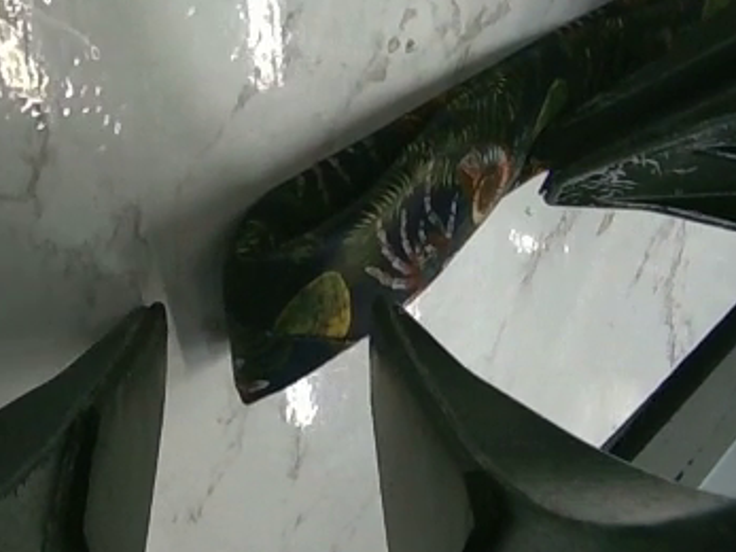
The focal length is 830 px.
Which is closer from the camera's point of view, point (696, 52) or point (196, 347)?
point (196, 347)

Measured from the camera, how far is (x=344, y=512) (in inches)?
9.43

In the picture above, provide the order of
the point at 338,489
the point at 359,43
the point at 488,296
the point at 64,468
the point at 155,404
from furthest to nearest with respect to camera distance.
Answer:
the point at 488,296 > the point at 338,489 > the point at 359,43 > the point at 155,404 > the point at 64,468

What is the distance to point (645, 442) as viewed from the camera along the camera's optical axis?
17.82 inches

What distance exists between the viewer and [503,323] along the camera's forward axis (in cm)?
26.7

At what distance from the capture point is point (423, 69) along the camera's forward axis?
0.597 ft

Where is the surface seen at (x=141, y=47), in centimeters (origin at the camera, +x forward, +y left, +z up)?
(12.5, 3.5, 3.6)

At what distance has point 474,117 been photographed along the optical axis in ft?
0.605

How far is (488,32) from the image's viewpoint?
19.5 centimetres

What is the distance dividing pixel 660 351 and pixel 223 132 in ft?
1.019

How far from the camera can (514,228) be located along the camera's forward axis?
245 mm

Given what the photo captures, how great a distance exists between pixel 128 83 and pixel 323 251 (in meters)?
0.046

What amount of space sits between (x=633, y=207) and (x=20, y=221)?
156mm

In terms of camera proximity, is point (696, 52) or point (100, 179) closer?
point (100, 179)

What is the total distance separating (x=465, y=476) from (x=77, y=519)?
3.8 cm

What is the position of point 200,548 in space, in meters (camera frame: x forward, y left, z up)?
(0.194, 0.039, -0.063)

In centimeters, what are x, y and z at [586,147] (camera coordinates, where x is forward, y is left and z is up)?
(21.3, -5.4, 3.2)

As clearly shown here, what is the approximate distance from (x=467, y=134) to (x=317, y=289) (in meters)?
0.054

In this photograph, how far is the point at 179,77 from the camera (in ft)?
0.438

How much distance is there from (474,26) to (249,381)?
9.5 centimetres

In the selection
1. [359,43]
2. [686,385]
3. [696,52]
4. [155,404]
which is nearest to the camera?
[155,404]

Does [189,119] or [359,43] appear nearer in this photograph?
[189,119]

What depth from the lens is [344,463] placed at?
0.748ft
